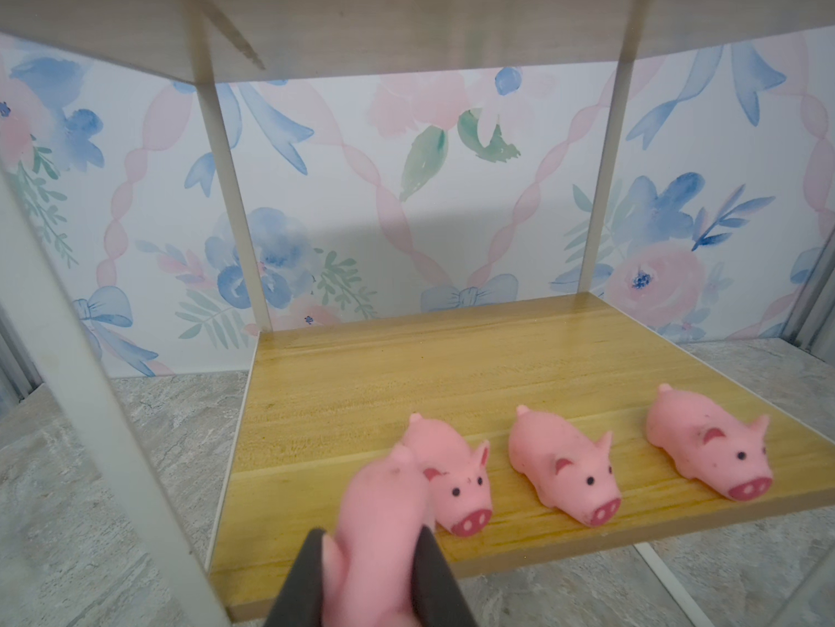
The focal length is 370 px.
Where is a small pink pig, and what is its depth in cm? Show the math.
Position in the image: (715, 448)
Edge pixels: (700, 479), (722, 409)
Size in pixels = √((722 − 700)² + (479 − 409)²) = 73 px
True size ≈ 3.1 cm
Depth = focal length × true size / size in pixels = 370 × 3.1 / 73 = 15.7 cm
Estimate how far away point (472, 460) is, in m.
0.148
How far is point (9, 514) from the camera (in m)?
0.371
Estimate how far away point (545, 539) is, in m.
0.147
